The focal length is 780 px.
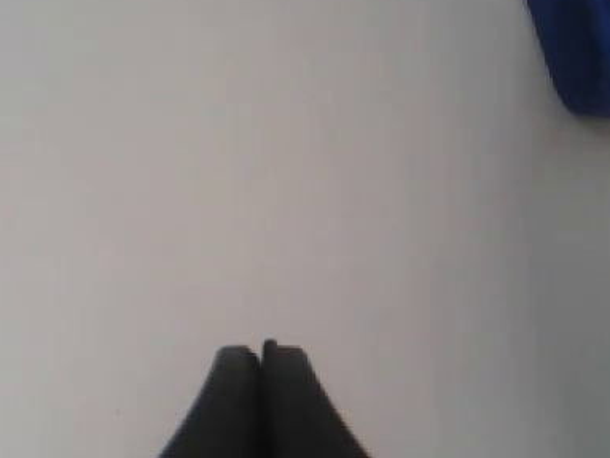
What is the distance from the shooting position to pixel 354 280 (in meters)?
0.350

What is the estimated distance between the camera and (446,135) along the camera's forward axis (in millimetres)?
365

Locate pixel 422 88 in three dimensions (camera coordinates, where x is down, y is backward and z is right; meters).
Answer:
(-0.066, -0.366, 0.054)

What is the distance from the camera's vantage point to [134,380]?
12.97 inches

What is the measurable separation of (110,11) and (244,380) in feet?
0.931

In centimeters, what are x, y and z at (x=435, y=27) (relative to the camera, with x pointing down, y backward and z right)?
(-9.5, -37.1, 6.1)

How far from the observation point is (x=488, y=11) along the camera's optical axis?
1.233 ft

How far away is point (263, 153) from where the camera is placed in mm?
351

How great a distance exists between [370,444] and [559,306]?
0.105 metres

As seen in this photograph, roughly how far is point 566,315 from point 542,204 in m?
0.051

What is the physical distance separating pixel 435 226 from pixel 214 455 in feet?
0.929

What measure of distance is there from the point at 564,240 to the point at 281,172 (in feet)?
0.432

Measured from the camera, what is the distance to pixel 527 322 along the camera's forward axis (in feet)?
1.174

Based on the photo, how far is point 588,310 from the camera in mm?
362

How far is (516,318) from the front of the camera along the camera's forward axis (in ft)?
1.172

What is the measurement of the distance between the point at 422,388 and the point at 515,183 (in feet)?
0.336

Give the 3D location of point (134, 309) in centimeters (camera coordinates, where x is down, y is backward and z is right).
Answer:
(3.5, -33.3, -7.3)

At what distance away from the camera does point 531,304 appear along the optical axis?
0.359 metres
